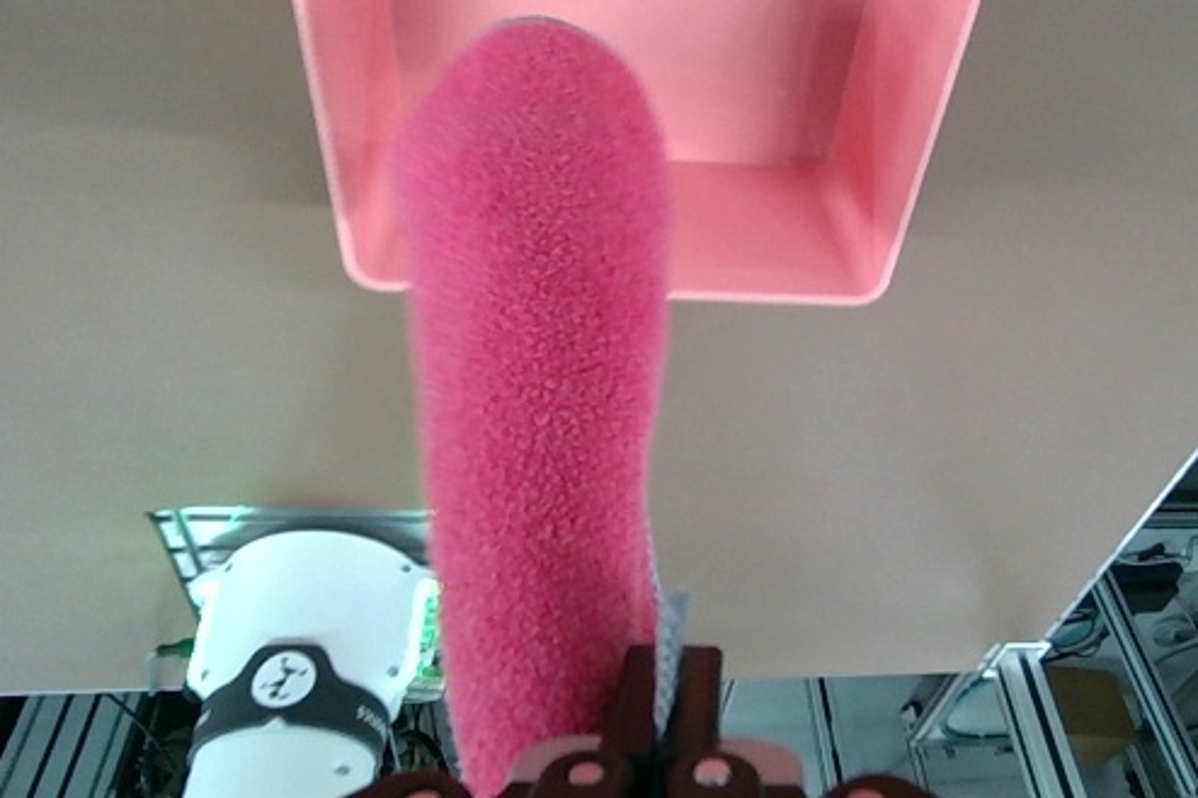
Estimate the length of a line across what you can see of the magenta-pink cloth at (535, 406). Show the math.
Actual span ≈ 4.4 cm
Edge pixels: (421, 418), (657, 394)
Span in pixels = √((657 - 421)² + (418 - 394)²) = 237 px
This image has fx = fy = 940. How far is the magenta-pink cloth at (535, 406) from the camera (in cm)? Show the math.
Distance = focal length · actual span / span in pixels = 940 · 4.4 / 237 = 17.5 cm
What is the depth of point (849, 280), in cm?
44.6
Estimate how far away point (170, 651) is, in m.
0.78
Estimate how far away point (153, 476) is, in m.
0.62
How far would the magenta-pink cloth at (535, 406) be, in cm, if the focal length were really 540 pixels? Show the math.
Distance = focal length · actual span / span in pixels = 540 · 4.4 / 237 = 10.0 cm
